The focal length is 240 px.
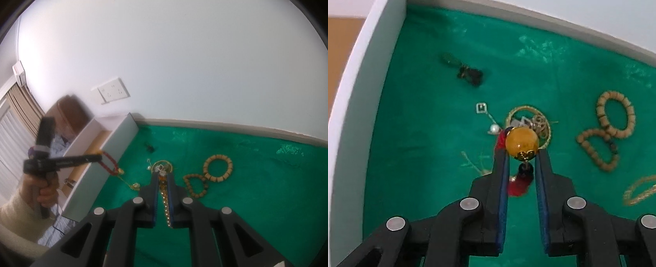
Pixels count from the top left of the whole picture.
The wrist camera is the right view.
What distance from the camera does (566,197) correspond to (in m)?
0.086

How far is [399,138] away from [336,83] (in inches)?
4.81

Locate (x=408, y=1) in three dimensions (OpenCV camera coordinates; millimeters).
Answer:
(-133, -194, 316)

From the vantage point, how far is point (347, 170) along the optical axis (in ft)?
0.615

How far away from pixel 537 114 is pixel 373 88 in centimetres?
21.1

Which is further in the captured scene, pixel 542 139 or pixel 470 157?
pixel 542 139

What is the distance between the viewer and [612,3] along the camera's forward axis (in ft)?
1.017

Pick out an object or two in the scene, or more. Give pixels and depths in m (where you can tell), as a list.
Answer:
- white box (366,70): 0.213 m
- green cloth (429,148): 0.280 m
- dark charm (468,72): 0.317 m
- red bead bracelet (520,182)
- gold ring-shaped pendant (530,117)

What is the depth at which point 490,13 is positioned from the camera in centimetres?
34.0

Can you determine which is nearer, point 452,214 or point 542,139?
point 452,214

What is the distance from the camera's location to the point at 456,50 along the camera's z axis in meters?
0.334

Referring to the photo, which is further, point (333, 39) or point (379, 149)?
point (333, 39)

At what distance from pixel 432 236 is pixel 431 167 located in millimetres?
210

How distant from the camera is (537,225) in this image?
0.278 meters

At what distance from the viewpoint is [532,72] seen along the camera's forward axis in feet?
1.155

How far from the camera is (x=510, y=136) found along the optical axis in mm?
125

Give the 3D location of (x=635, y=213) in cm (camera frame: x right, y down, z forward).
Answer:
(21.3, 13.3, 31.1)

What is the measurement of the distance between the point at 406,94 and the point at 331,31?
173 mm
